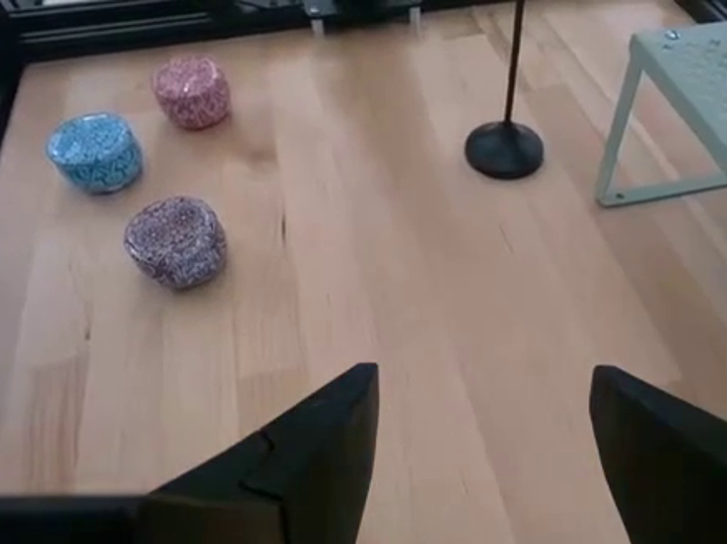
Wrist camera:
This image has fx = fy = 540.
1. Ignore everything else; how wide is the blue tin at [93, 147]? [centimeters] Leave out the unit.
5.8
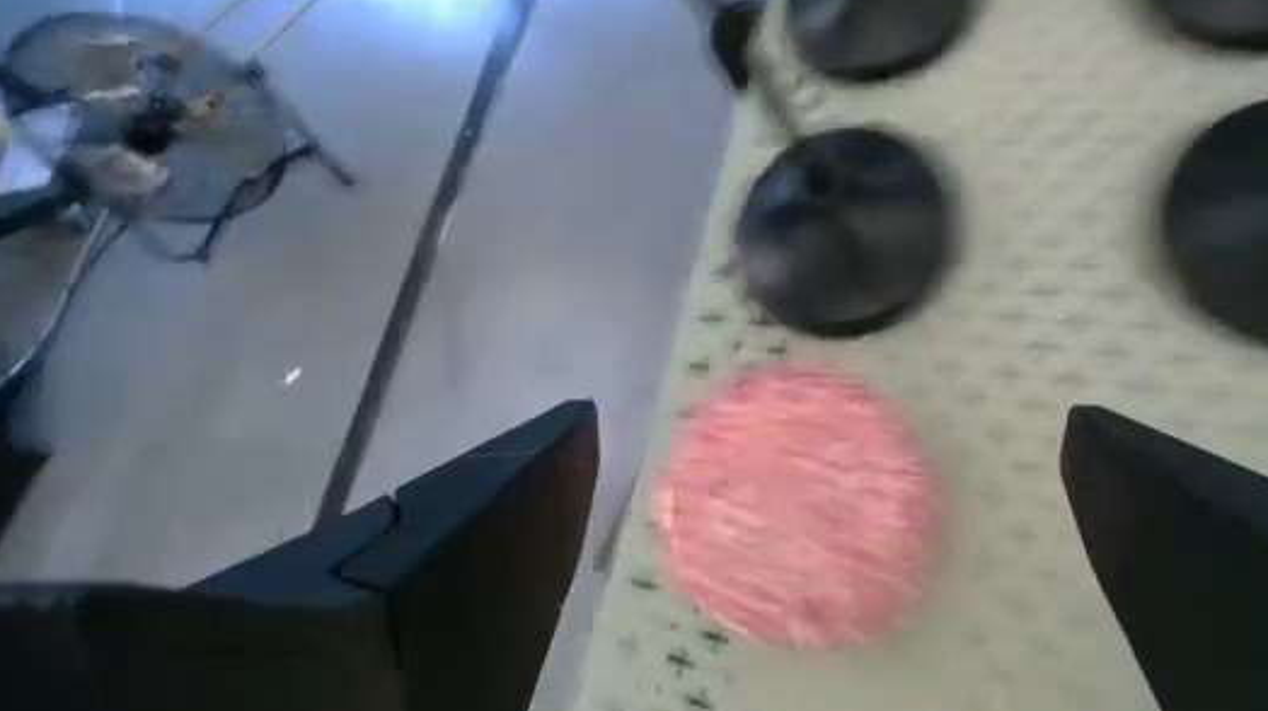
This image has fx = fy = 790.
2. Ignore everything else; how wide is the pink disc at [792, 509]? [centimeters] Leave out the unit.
6.1
